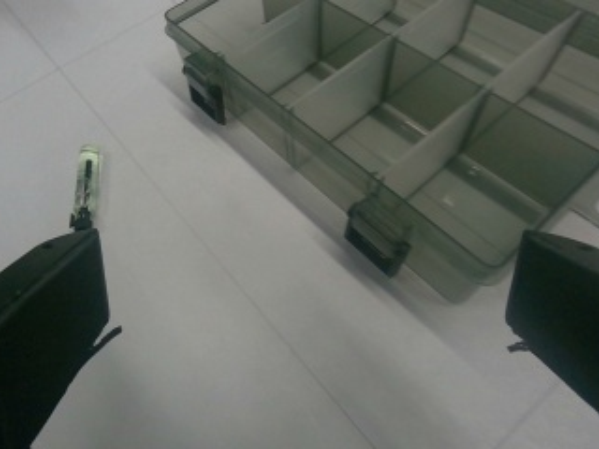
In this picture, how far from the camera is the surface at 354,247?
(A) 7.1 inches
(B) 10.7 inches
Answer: A
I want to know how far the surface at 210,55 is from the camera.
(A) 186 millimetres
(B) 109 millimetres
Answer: A
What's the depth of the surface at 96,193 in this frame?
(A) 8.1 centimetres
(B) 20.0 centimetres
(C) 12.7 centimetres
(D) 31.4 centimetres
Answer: B
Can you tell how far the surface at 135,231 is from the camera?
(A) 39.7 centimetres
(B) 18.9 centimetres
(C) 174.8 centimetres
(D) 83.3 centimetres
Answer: B
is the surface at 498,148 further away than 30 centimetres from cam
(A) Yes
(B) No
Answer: B
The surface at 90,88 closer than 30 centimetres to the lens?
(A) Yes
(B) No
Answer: A
